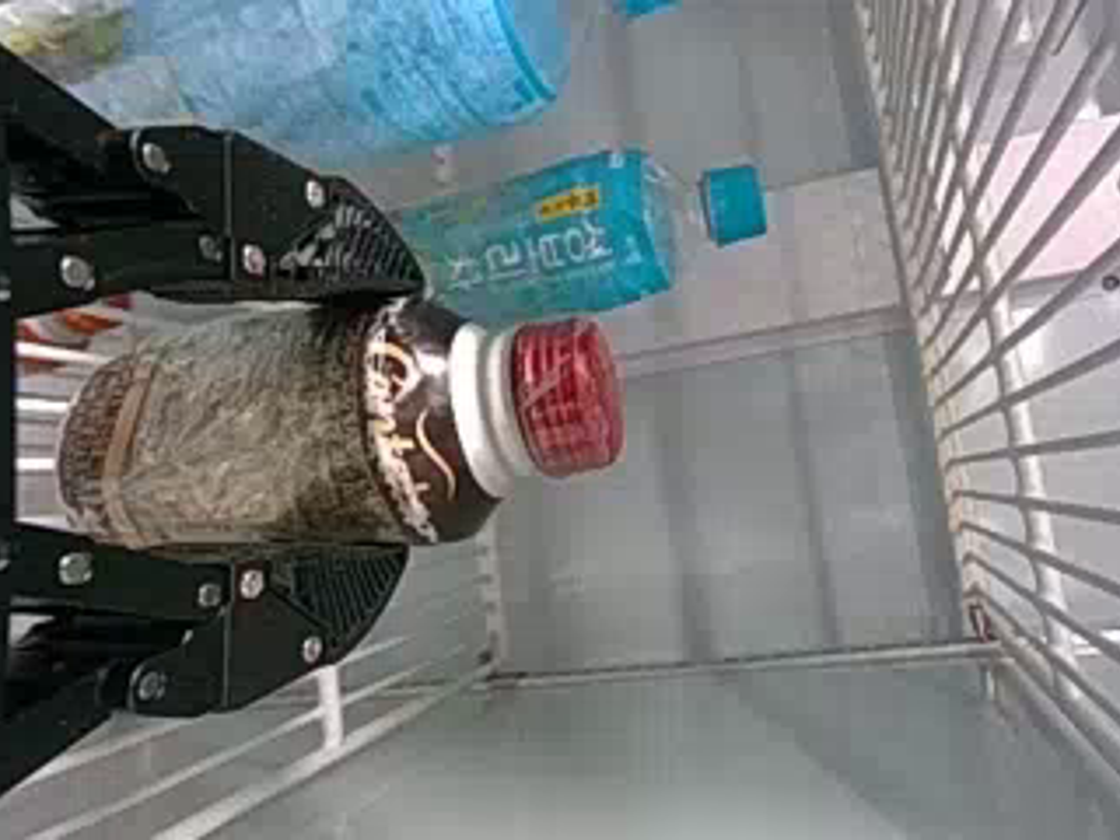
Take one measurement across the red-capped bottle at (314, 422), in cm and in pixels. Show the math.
Actual size ≈ 13.4 cm
Opposite edges: (63, 427), (620, 418)
Size in the image = sqrt((620 - 63)^2 + (427 - 418)^2) = 557 px
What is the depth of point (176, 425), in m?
0.172
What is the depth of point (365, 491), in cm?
16.2
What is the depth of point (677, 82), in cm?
49.3
